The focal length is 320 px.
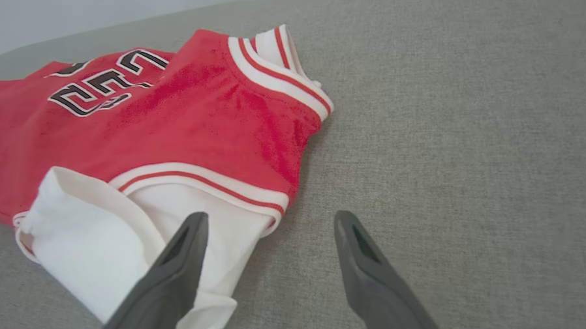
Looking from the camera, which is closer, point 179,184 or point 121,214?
point 121,214

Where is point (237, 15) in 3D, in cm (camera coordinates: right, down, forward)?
(-6.0, -15.8, 34.8)

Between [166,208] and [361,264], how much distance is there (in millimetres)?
107

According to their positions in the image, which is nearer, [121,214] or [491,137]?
[121,214]

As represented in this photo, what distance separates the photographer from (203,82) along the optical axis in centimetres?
21.4

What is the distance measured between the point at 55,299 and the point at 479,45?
31.5 centimetres

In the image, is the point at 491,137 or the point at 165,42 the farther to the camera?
the point at 165,42

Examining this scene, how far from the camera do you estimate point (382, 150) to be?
181mm

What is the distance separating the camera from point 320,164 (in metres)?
0.19

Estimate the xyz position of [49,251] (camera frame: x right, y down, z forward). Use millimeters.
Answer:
(-119, 42, 146)

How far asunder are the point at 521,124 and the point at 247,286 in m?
0.17

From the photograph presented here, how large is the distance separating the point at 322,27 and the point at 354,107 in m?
0.11

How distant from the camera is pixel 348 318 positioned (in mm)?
139

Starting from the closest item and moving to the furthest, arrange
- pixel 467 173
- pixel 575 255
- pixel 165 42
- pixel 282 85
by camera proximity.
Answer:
pixel 575 255
pixel 467 173
pixel 282 85
pixel 165 42

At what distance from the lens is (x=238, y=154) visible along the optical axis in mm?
173

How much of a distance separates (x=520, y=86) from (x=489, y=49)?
39 mm

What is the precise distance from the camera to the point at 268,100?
19.5 centimetres

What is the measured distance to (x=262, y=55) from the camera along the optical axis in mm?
209

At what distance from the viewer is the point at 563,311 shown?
120 mm

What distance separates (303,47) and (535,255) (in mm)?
206

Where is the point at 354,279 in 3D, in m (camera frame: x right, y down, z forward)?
(0.016, 0.031, 0.084)

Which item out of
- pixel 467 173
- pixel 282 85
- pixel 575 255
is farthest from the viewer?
pixel 282 85

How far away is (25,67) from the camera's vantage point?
0.42 meters
